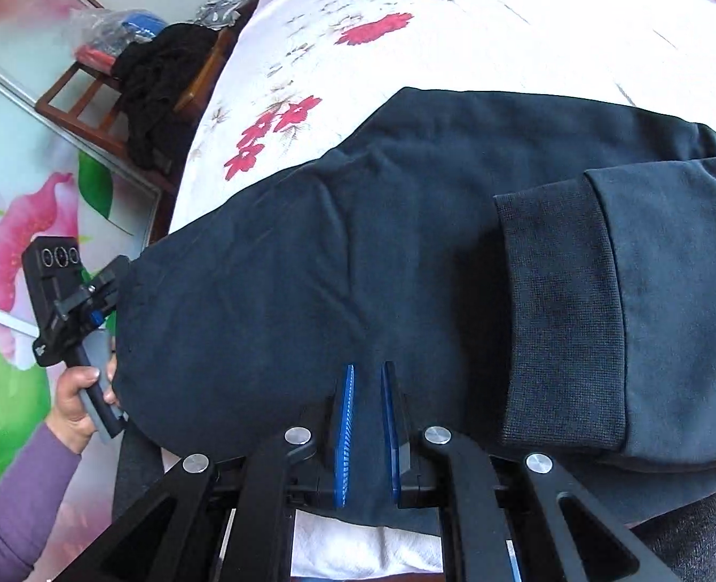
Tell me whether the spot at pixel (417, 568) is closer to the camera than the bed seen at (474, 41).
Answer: yes
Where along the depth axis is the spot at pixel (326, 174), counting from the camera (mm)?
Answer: 202 mm
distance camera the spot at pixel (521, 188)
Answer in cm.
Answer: 15.3 cm
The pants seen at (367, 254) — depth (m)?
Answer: 0.173 m
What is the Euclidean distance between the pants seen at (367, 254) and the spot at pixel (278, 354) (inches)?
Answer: 2.9 in
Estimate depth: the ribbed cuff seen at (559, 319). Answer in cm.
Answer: 10.9 cm
